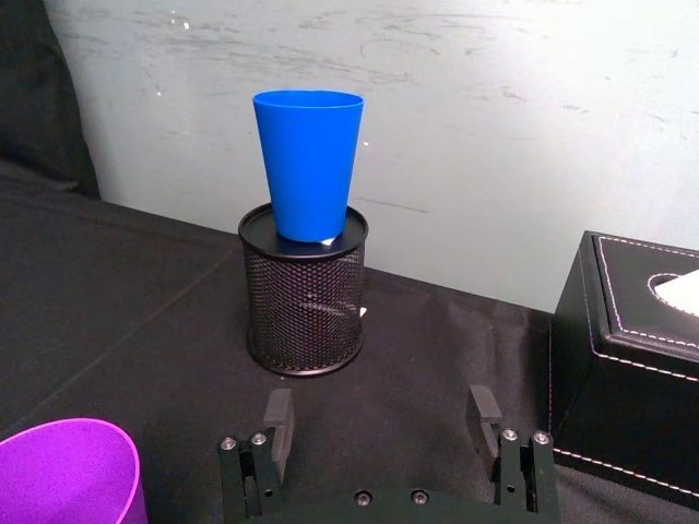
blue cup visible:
Yes
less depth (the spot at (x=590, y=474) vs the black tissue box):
The black tissue box
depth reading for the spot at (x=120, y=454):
16.4 centimetres
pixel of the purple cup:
(x=66, y=476)
